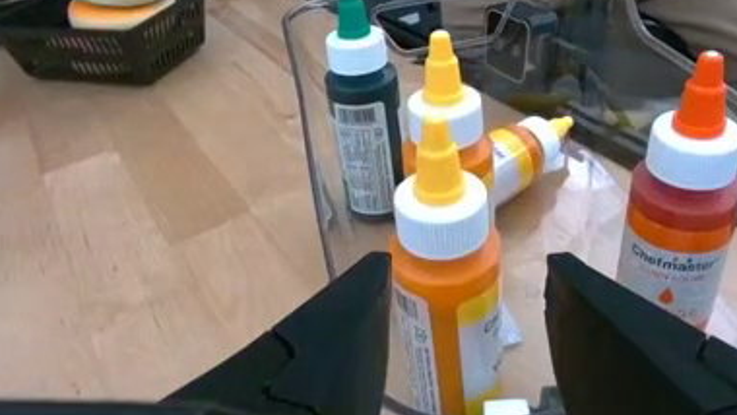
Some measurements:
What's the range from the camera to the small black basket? It's roughly 501 millimeters from the lens.
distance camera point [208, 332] Depth: 292 millimeters.
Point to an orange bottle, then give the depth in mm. [447, 291], 184 millimeters
